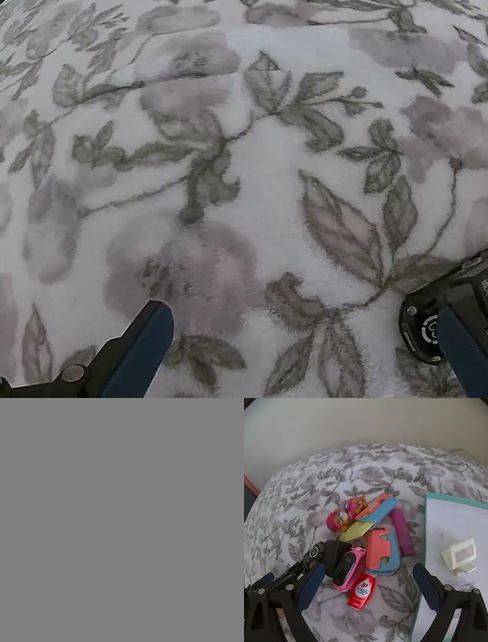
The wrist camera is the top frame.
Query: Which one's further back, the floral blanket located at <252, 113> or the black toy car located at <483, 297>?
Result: The floral blanket
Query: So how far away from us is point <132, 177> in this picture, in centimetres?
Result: 16.4 centimetres
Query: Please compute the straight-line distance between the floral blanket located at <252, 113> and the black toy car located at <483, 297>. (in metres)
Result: 0.140 metres
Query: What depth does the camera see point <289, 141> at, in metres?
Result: 0.160 metres
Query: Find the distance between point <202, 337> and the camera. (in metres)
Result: 0.128 metres
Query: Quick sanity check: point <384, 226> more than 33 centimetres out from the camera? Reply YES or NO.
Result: NO
